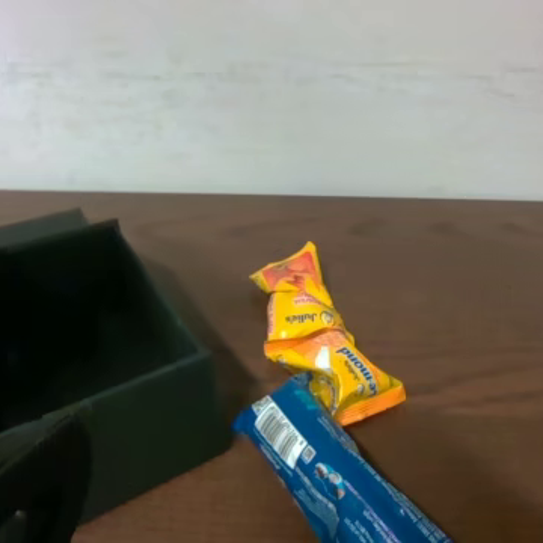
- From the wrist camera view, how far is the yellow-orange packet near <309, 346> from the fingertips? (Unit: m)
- 0.224 m.
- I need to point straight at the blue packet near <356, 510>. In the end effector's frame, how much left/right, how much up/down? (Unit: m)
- Right: 0.017 m and down: 0.117 m.
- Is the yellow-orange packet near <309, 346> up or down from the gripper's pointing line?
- Down.
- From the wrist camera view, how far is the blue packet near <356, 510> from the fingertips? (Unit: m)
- 0.144 m.
